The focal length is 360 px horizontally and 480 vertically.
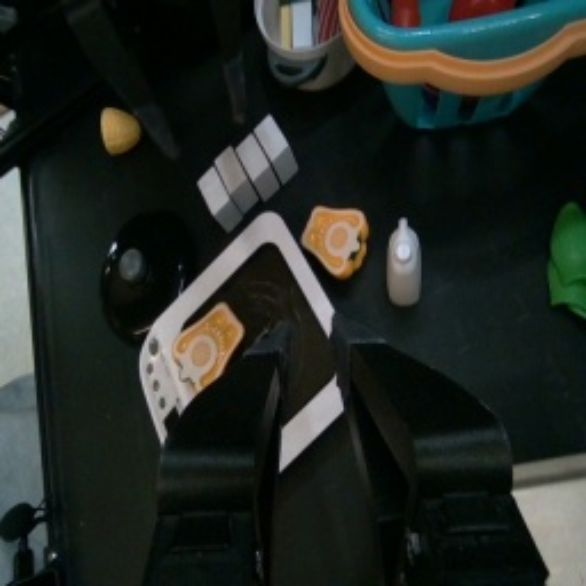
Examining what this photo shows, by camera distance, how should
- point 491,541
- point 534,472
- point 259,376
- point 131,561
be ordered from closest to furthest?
point 491,541
point 259,376
point 534,472
point 131,561

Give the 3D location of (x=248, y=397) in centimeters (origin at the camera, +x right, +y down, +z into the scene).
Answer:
(-1.1, 1.9, 8.9)

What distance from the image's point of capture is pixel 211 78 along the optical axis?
39.9cm

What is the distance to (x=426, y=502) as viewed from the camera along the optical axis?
0.07 metres

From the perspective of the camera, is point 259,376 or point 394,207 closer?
point 259,376

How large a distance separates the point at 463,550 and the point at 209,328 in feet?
0.80

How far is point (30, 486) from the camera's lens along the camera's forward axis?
0.34 m

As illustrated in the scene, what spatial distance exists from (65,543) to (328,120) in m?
0.38

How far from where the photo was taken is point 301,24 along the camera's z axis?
0.32 m

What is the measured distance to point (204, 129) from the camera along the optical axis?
0.39 metres

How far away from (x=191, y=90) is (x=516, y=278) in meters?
0.35

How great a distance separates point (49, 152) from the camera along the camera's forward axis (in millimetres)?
452

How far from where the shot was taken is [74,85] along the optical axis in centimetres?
43.2

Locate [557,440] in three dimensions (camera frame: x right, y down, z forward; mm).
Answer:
(175, 73, 235)

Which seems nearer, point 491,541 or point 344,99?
point 491,541

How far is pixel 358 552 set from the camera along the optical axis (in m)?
0.25

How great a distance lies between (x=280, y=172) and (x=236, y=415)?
26.5 centimetres

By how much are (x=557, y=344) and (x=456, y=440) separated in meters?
0.23

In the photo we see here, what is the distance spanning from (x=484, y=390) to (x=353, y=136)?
0.641 feet

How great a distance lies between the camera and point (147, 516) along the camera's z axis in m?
0.30

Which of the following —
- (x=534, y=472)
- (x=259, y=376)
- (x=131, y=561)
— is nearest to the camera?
(x=259, y=376)

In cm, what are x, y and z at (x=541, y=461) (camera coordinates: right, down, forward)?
(16.4, 8.2, 23.4)
